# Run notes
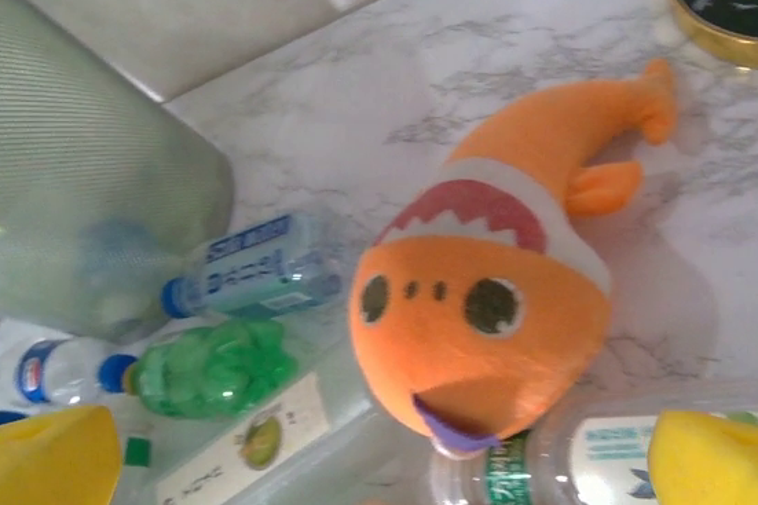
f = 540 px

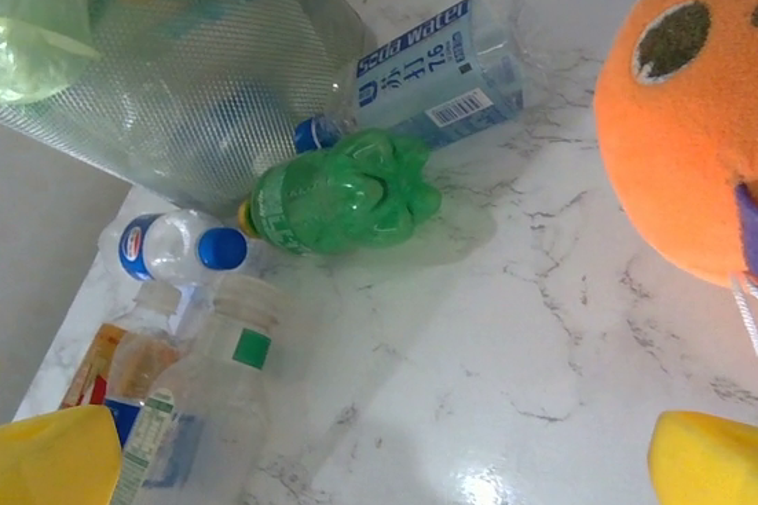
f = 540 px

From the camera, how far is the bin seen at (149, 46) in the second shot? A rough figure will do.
Approx. 29 centimetres.
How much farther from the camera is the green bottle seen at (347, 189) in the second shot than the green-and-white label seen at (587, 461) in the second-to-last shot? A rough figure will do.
7 centimetres.
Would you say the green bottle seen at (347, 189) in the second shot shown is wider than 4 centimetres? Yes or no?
Yes.
